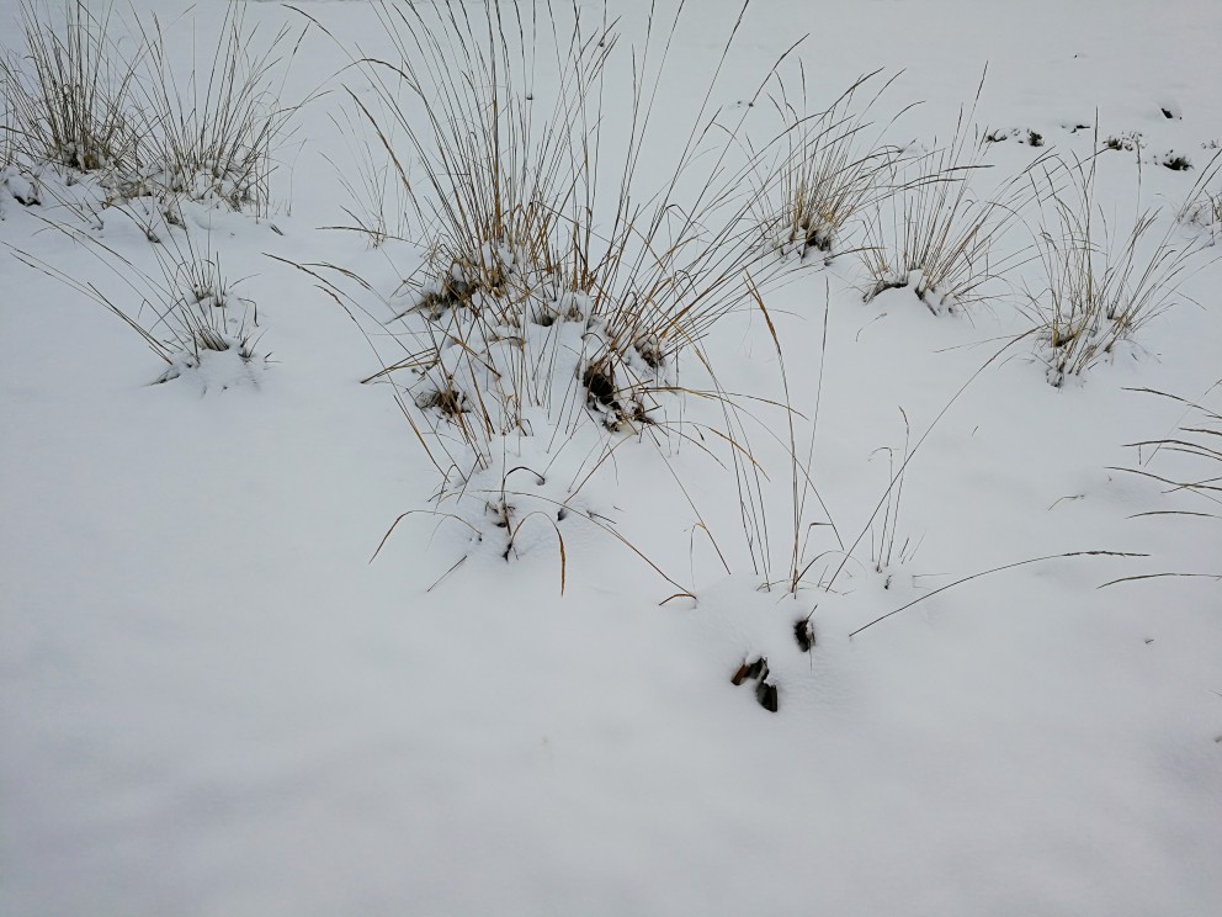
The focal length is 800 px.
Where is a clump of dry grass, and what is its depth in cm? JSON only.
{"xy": [165, 297], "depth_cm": 136.1}
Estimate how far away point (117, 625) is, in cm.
89.9
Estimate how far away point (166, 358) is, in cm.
120.3
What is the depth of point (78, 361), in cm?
120.7
